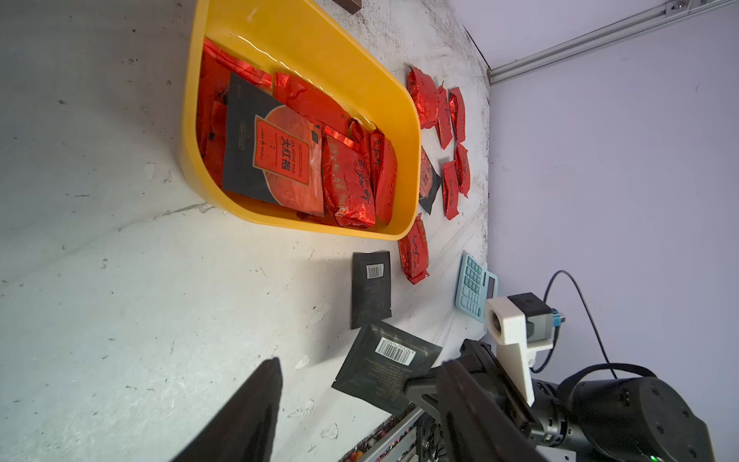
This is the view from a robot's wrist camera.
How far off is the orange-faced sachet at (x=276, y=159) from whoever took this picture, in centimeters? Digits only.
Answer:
19.0
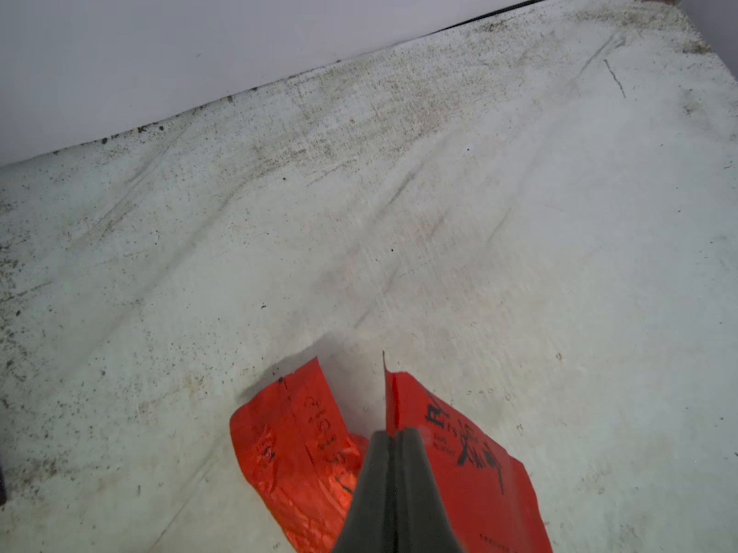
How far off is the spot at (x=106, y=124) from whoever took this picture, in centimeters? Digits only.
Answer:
22.3
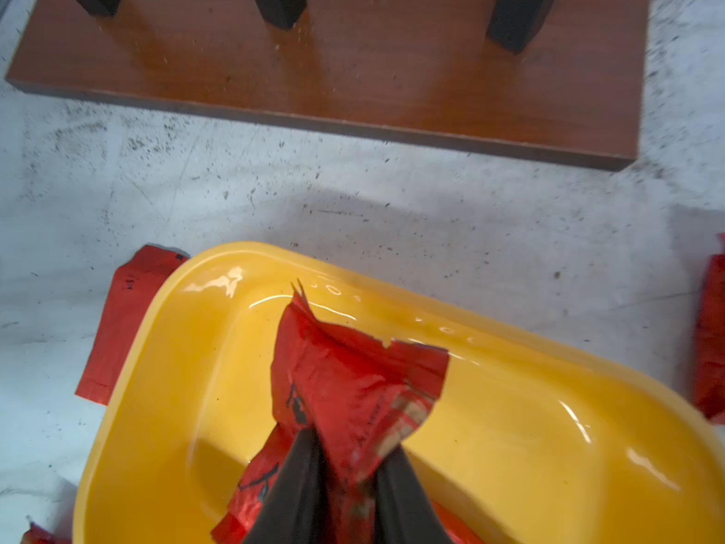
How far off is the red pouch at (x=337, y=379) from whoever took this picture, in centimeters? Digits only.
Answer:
8.4
